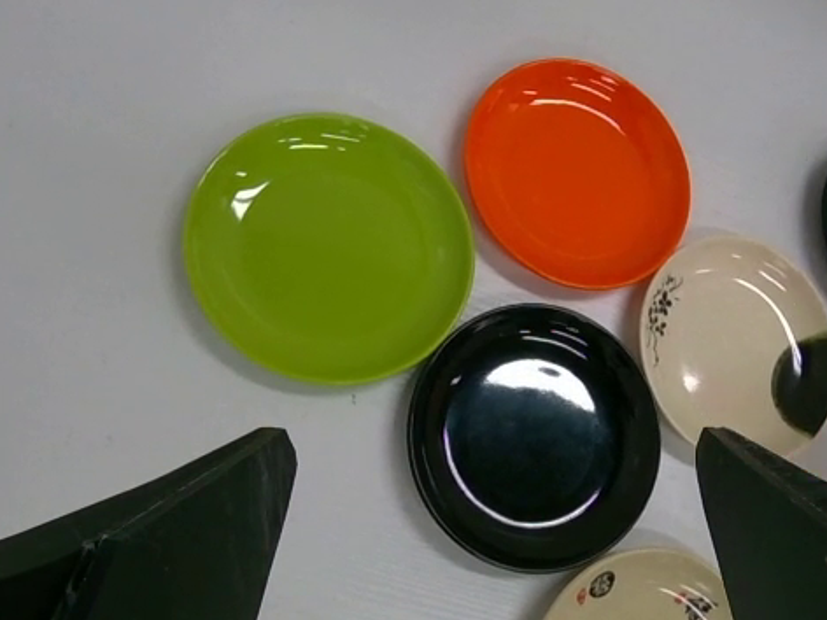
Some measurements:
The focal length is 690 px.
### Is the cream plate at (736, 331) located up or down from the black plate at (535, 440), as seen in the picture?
up

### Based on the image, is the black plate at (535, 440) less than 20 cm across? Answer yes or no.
yes

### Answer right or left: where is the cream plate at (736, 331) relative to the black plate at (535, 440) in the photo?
right

